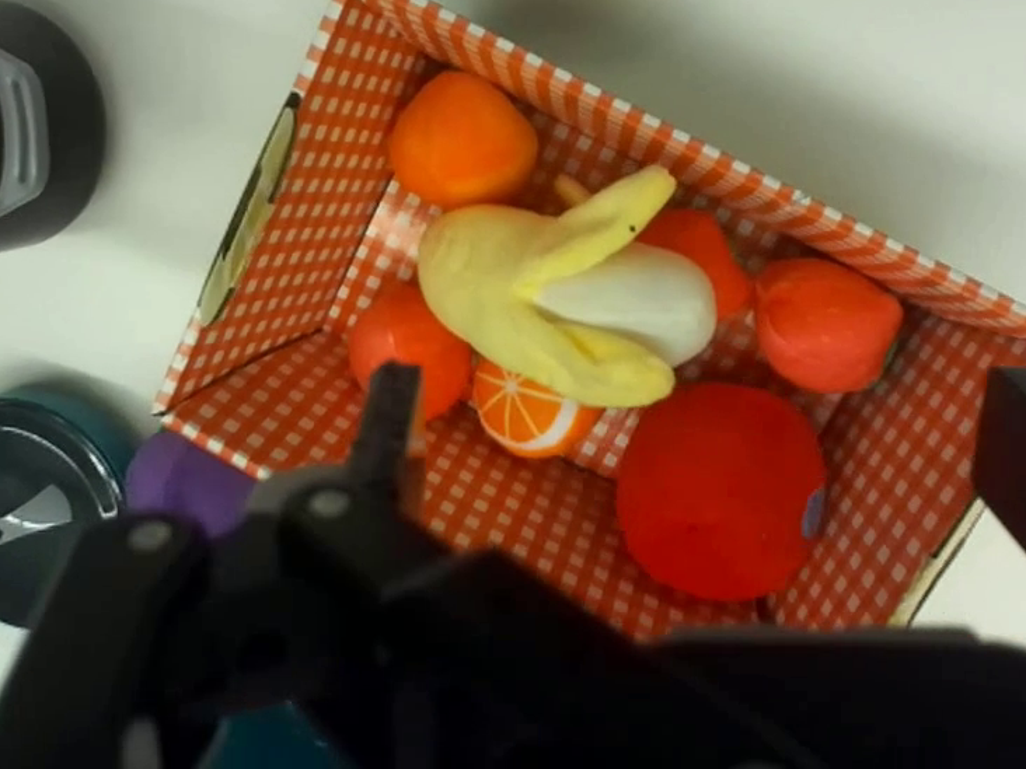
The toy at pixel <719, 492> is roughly 8 cm across.
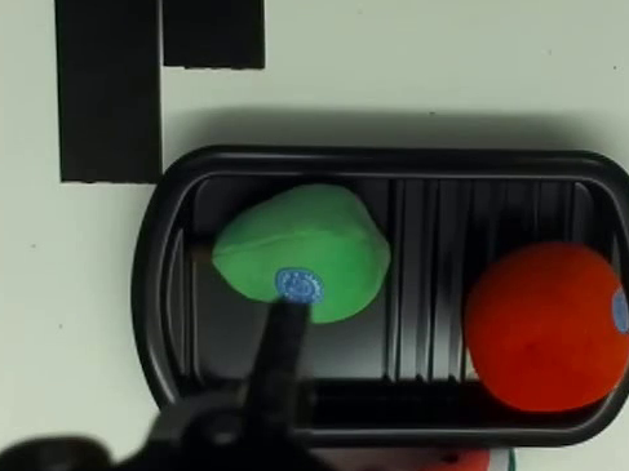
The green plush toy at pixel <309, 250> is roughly 7 cm across.
